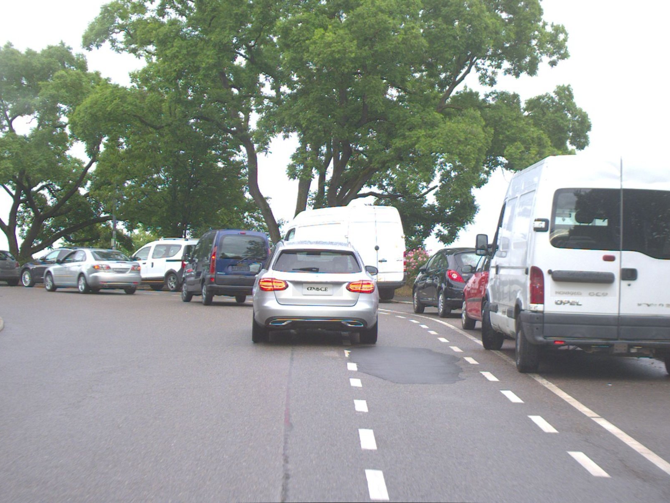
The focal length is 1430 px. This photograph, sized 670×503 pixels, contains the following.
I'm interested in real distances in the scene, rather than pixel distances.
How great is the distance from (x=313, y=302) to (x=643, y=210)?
4498mm

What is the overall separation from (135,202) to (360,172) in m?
14.3

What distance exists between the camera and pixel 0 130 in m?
57.8

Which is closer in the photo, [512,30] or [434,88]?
[512,30]

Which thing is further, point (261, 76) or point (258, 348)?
point (261, 76)

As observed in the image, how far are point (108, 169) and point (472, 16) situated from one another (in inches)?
1014

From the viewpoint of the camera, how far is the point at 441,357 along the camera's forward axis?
706 inches

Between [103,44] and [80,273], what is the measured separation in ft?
34.5

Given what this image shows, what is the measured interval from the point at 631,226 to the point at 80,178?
5494 cm

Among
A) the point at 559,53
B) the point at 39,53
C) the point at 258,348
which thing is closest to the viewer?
the point at 258,348

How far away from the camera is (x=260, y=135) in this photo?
52607 mm

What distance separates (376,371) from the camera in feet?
52.6

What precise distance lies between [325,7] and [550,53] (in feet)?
26.4

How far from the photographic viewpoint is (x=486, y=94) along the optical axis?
49.4 m

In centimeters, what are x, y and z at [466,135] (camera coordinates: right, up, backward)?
(398, 348, -4332)

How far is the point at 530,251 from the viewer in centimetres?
1640

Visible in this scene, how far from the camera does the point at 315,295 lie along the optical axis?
19117mm

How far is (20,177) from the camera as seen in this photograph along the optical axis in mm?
57261

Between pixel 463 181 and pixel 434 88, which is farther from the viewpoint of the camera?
pixel 434 88

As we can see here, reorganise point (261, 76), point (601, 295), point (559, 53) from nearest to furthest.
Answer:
point (601, 295), point (559, 53), point (261, 76)

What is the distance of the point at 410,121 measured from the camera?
45.0 meters

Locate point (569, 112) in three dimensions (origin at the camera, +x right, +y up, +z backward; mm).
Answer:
(8053, 4712, -49145)

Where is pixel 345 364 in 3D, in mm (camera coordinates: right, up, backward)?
(127, -1308, -16693)
